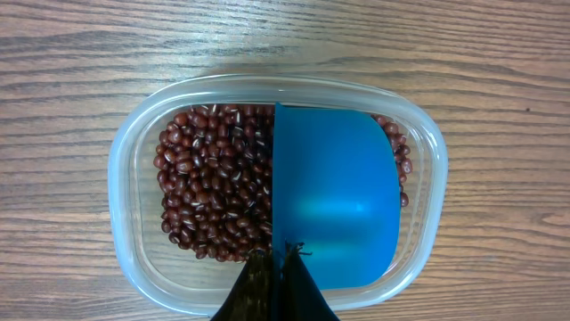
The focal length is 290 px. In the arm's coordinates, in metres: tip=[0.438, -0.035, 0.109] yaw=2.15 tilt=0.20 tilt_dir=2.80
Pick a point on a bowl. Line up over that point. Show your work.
Bowl: at (179, 292)
Where the gripper would land: (264, 190)
Error right in the image ≈ -0.047 m
Error up in the image ≈ -0.050 m
Image right, in the arm's axes = (cos(yaw), sin(yaw)) = (cos(2.15), sin(2.15)) = (-0.547, 0.837)
Image up, in the arm's axes = (-sin(yaw), cos(yaw)) = (-0.837, -0.547)
Move = error right × image right + error up × image up = -0.047 × (-0.547, 0.837) + (-0.050) × (-0.837, -0.547) = (0.068, -0.012) m
Target = tip + move = (0.438, -0.035) + (0.068, -0.012) = (0.506, -0.047) m
Distance to move = √(0.068² + (-0.012)²) = 0.069 m
Lined up to begin with (within 0.02 m)? 0.069 ≥ 0.02, so no
